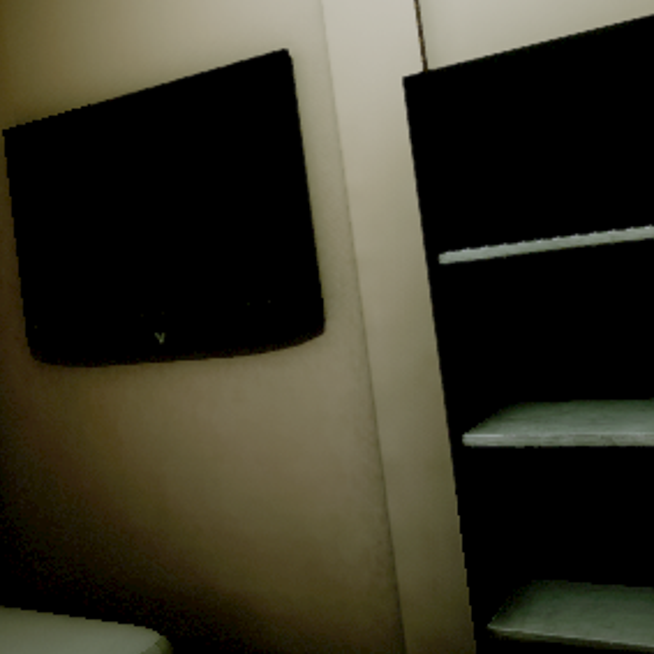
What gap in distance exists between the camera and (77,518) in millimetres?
3061

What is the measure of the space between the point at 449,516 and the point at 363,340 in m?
0.54

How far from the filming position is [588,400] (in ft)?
5.76

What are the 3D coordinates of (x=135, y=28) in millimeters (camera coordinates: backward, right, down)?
(-2562, -634, -1028)

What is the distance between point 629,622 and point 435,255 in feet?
2.89

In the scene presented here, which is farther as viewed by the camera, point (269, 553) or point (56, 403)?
point (56, 403)

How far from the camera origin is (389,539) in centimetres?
226

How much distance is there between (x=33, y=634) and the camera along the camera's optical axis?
235 cm

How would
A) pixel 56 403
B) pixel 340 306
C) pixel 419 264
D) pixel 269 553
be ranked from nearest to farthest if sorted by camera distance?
pixel 419 264, pixel 340 306, pixel 269 553, pixel 56 403

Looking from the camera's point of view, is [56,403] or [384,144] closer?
[384,144]

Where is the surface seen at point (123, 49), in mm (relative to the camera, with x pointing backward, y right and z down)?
(-2607, -679, -969)

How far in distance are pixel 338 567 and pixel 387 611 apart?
7.6 inches

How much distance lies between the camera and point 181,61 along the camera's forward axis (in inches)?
97.0

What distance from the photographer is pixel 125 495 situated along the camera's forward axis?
114 inches

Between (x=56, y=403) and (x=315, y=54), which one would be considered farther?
(x=56, y=403)

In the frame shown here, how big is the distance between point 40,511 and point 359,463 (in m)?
1.49

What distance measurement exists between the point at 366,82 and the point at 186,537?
5.41 feet

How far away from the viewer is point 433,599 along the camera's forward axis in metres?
2.17

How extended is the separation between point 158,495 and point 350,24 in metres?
1.72

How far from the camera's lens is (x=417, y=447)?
212 centimetres

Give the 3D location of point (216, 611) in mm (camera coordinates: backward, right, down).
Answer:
(-2708, -328, 914)

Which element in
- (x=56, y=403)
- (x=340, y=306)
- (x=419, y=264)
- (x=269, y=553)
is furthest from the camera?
(x=56, y=403)

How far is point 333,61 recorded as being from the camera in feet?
6.87
